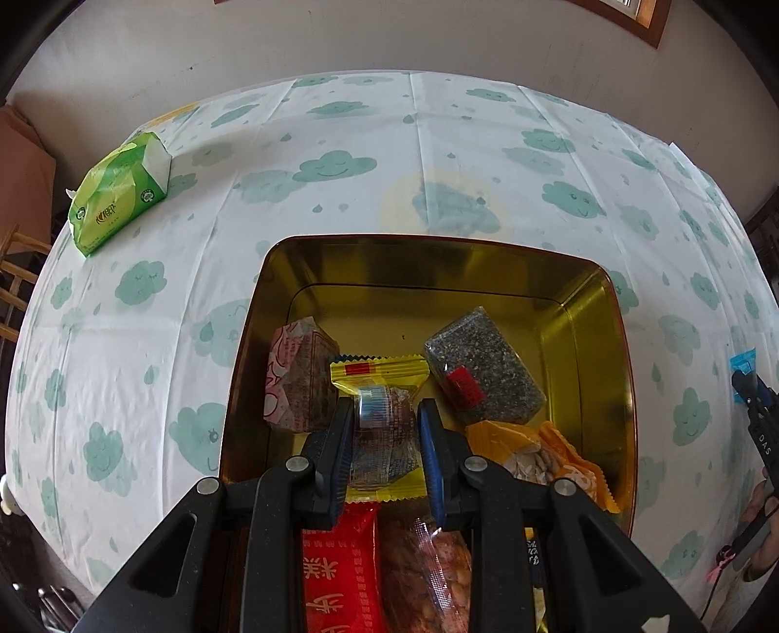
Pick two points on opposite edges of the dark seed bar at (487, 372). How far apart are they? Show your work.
True size ≈ 3.9 cm
Endpoints: (448, 399), (517, 353)
Size in the image = √((517 - 448)² + (399 - 353)²) = 83 px
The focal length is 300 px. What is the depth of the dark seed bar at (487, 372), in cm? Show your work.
Distance = focal length · true size / size in the image = 300 · 3.9 / 83 = 14.1 cm
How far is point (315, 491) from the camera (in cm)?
7.0
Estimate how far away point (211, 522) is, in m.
0.051
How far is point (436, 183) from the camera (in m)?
0.213
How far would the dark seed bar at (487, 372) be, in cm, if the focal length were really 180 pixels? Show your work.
Distance = focal length · true size / size in the image = 180 · 3.9 / 83 = 8.5 cm
